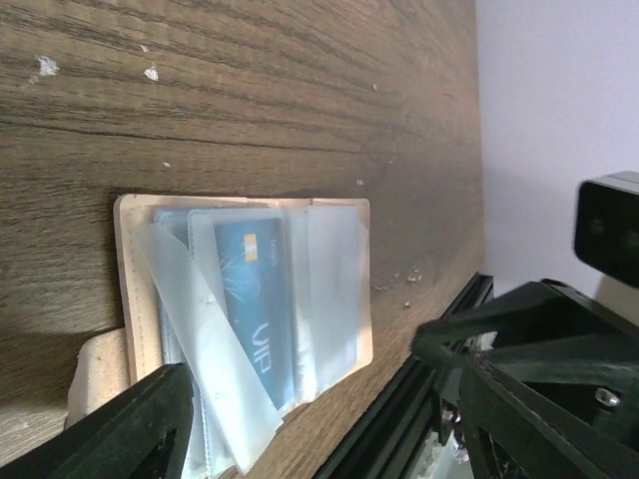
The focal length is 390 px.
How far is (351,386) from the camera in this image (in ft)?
0.836

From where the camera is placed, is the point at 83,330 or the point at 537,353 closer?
the point at 83,330

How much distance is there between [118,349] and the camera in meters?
0.119

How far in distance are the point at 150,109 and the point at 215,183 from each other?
0.036 meters

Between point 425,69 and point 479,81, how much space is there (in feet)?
1.038

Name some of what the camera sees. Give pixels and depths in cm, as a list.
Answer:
- black rail (399, 418): 32.5 cm
- sleeve (255, 299): 16.1 cm

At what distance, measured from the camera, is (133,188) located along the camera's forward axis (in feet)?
0.413

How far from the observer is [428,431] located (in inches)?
15.22

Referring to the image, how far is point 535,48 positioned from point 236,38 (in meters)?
0.651

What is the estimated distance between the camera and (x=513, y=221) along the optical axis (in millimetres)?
695

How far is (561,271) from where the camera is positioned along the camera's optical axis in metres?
0.673

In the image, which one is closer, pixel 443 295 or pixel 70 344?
pixel 70 344

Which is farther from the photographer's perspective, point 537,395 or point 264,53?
point 264,53

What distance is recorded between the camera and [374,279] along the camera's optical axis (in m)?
0.285

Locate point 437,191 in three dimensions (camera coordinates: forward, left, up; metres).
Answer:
(0.427, -0.125, 0.057)

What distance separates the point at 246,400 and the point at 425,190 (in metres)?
0.303

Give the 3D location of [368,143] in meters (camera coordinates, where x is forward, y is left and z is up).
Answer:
(0.278, -0.032, 0.071)

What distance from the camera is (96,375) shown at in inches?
4.47
